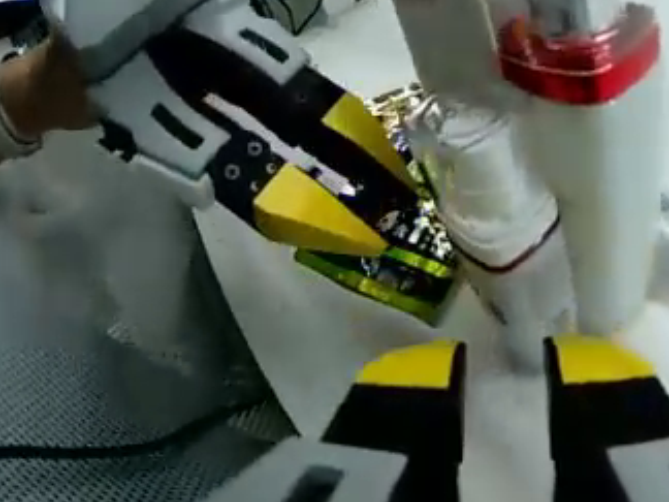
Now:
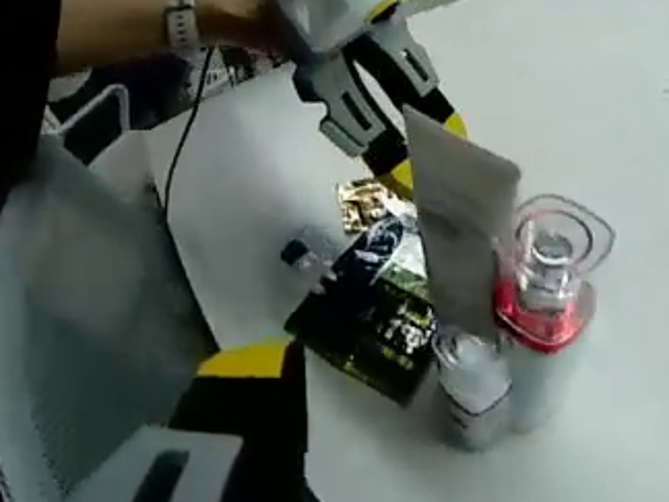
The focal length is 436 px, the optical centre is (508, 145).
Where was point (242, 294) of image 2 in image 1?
[253, 232]
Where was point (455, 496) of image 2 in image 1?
[506, 447]
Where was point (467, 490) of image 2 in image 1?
[524, 436]
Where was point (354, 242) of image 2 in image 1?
hidden
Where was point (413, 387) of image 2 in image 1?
[445, 297]
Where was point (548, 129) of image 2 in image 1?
hidden
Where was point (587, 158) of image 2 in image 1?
hidden
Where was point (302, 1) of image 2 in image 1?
moved
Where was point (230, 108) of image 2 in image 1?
hidden
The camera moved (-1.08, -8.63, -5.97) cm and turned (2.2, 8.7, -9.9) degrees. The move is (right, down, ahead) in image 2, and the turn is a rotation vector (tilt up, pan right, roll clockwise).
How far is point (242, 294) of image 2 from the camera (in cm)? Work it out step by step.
Match in image 1: (253, 232)
Lens distortion: too large to triangulate
Depth ≈ 29.6 cm
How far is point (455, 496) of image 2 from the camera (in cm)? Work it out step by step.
Match in image 1: (506, 447)
Lens distortion: too large to triangulate
Depth ≈ 19.2 cm
